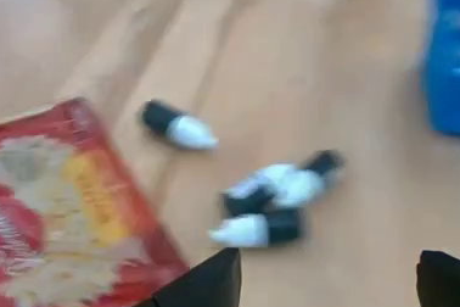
### In this wrist-cam shot, is the bottle near [172, 124] right of the fingers? Answer yes or no.
no

### How big is the sideways gap from the hand to the popcorn bag near [37, 249], and which way? Measure in mm.
I'd say 124 millimetres left.

### Check the wrist cam and decide if the hand goes up or down to aim at the bottle near [172, 124].
Shift up, then it points at the bottle near [172, 124].

### How far is the popcorn bag near [37, 249] from me, looking through this camera? Measure in mm.
Roughly 176 millimetres.

### Report the distance the bottle near [172, 124] lies ahead of the fingertips along the gripper's heading. Measure in mm.
Estimated 141 millimetres.

